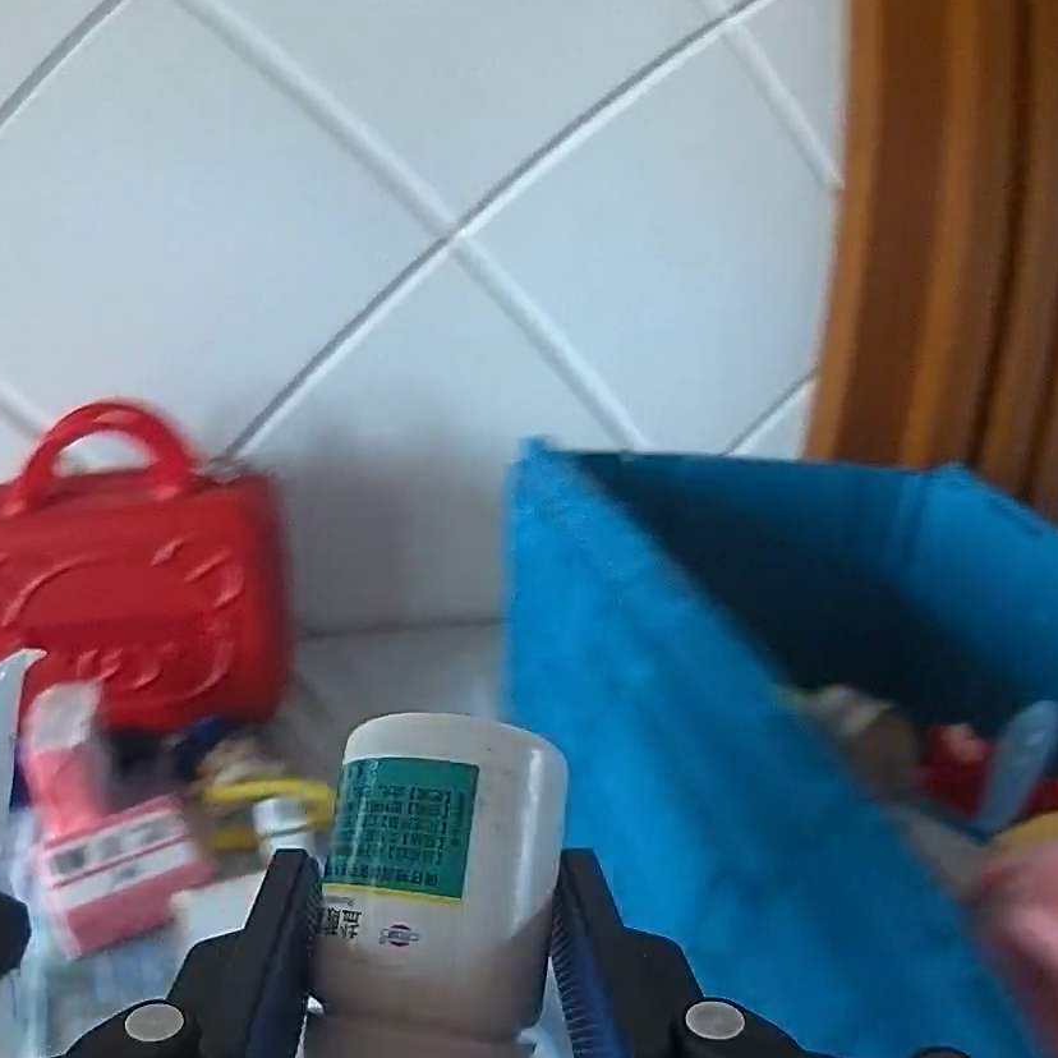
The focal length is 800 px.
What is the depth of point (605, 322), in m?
0.777
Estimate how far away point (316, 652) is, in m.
0.817
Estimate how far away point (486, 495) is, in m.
0.852
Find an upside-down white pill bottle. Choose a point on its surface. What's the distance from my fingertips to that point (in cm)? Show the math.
Where the fingertips would meet: at (437, 868), depth ≈ 12.9 cm
Upside-down white pill bottle: at (432, 930), depth ≈ 10.0 cm
Ahead = object depth - fingertip depth = 10.0 - 12.9 = -2.9 cm
Right of the fingertips ≈ -0.1 cm
Down from the fingertips ≈ 0.0 cm
Straight-line distance = sqrt(ahead^2 + right^2 + down^2) = sqrt((-2.9)^2 + (-0.1)^2 + 0.0^2) = 2.9 cm
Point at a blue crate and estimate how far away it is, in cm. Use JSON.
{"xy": [707, 688], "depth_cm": 28.4}
